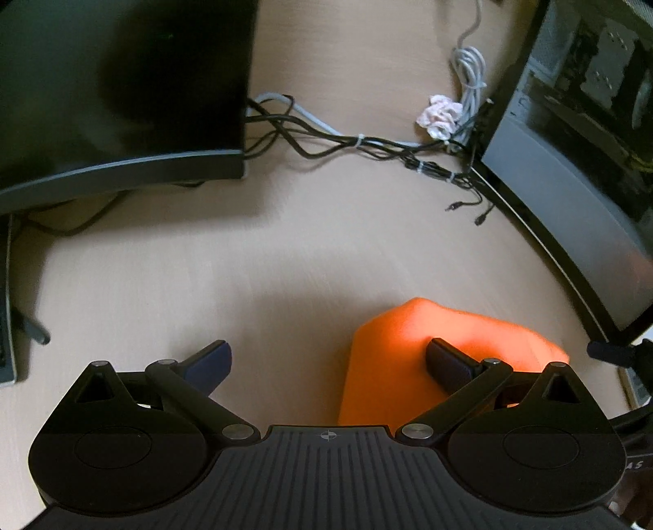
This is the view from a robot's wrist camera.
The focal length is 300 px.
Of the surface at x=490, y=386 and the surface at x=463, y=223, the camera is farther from the surface at x=463, y=223.
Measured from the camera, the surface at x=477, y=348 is 15 cm away.
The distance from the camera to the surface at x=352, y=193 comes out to 34 cm.
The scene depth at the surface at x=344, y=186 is 34 cm.
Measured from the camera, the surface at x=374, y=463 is 5 cm away.
